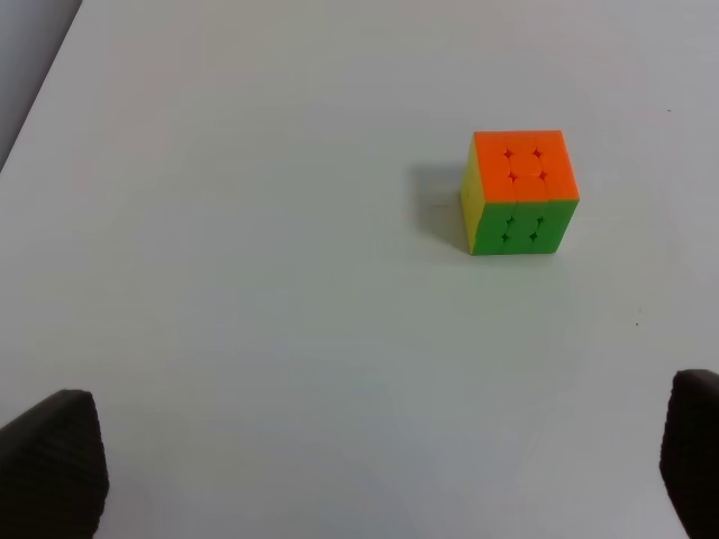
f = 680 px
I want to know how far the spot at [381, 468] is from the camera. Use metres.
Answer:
0.358 metres
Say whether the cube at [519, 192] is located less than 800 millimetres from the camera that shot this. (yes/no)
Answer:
Yes
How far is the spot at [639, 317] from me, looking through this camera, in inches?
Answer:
16.2 inches
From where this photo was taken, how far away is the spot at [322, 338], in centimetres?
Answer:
39.8 centimetres
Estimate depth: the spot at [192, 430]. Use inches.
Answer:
14.4 inches
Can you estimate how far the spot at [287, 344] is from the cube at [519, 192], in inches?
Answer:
6.3 inches
